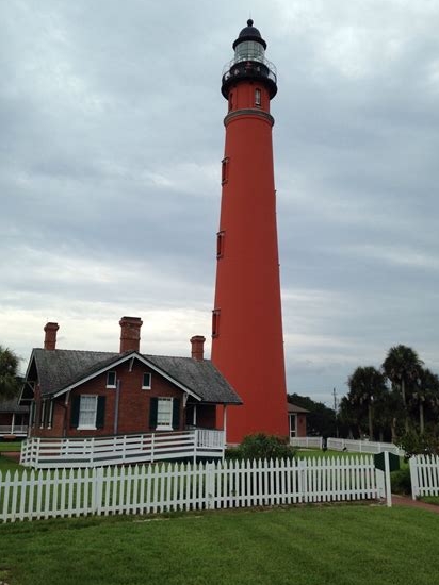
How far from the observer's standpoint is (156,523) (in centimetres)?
1106

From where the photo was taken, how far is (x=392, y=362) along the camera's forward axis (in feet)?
157

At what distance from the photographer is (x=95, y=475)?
12.1 metres

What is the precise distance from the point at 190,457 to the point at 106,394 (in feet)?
16.0

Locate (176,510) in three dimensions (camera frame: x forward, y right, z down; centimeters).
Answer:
(1284, -103, 521)

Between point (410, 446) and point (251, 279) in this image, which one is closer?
point (410, 446)

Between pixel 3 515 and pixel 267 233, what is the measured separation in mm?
21808

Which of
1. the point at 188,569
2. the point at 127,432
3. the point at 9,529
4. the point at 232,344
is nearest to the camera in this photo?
the point at 188,569

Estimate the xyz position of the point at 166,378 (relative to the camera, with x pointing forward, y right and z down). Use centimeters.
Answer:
(2595, -257, 417)

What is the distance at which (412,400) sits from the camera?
154ft

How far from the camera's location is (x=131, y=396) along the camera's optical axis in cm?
2543

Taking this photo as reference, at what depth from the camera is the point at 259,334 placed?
29117 millimetres

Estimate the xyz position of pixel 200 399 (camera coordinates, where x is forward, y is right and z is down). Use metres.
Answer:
(26.52, -0.93, 5.32)

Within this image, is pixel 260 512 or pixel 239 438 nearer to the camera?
pixel 260 512

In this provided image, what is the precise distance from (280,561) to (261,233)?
2287cm

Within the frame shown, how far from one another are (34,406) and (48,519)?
18.4m

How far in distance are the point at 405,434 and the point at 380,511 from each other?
705 cm

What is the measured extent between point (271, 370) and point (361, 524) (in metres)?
18.1

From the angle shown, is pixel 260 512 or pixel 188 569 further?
pixel 260 512

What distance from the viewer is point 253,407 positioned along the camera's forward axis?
2888cm

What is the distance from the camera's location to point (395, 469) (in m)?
15.4

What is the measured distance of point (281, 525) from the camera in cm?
1105

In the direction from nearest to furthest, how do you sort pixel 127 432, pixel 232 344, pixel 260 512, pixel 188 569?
pixel 188 569, pixel 260 512, pixel 127 432, pixel 232 344
